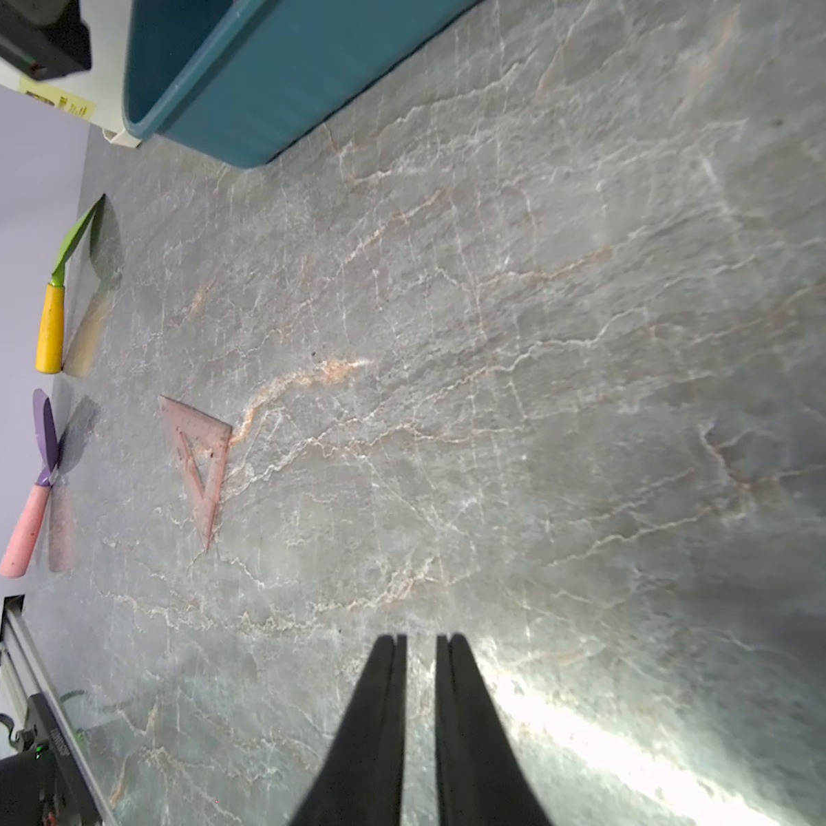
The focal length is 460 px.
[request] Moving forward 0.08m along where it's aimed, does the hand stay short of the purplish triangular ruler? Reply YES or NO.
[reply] YES
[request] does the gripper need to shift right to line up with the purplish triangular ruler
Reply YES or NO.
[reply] NO
